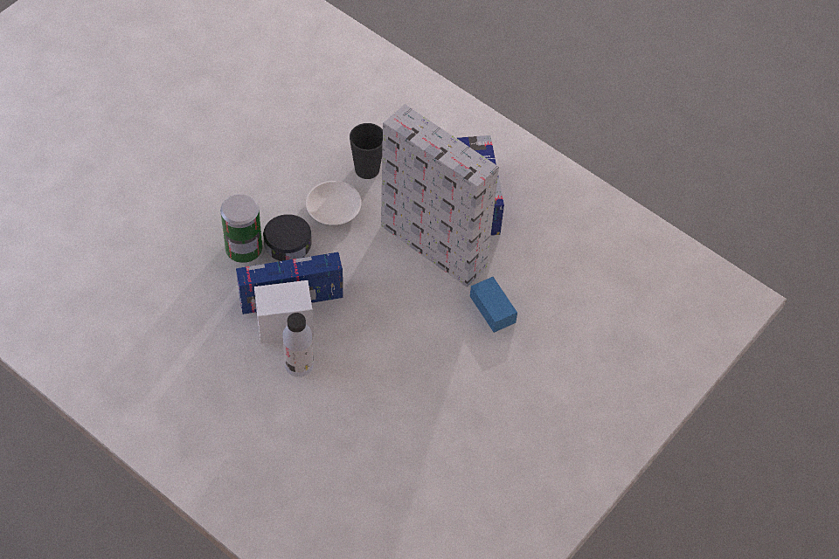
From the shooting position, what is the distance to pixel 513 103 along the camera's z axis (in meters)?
3.902

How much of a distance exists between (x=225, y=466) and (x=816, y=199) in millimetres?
1930

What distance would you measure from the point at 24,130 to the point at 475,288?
2.990 feet

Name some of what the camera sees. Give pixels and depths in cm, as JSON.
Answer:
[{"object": "box", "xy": [280, 307], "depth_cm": 250.3}]

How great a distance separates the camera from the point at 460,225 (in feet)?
8.269

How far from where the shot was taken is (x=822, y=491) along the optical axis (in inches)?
129.98

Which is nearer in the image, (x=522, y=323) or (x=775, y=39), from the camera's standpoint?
(x=522, y=323)

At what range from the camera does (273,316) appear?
250.0 centimetres

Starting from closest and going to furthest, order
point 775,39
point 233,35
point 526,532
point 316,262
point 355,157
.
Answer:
point 526,532, point 316,262, point 355,157, point 233,35, point 775,39

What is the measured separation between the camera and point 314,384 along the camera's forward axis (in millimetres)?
2523

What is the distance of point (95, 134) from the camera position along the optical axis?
9.217ft

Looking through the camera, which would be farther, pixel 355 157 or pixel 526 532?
pixel 355 157

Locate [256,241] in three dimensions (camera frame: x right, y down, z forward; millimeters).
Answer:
(-285, -66, 2621)

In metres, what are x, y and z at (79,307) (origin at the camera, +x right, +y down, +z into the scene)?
(-0.589, 0.048, 2.594)

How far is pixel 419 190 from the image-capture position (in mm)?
2535

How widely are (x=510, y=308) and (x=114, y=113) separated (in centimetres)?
86.0

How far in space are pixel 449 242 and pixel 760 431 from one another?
1148 mm

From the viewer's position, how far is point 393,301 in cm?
262.2
